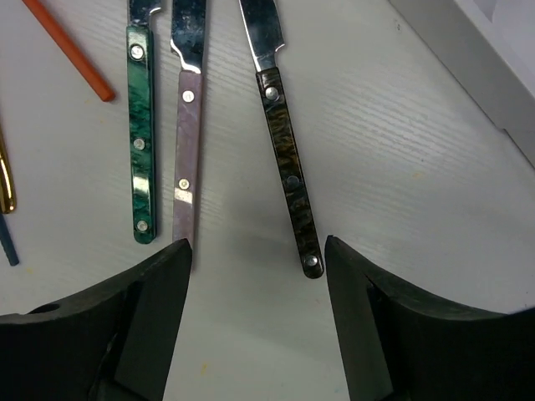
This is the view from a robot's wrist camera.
- If a wiper moved leftward across the whole photo, which would it pass later, the teal-handled knife at x=140, y=43 or the dark-handled knife at x=261, y=17?
- the teal-handled knife
- Reading this image like a line of Arabic text, which would you reach first, the dark-handled knife at x=261, y=17 or the teal-handled knife at x=140, y=43?
- the dark-handled knife
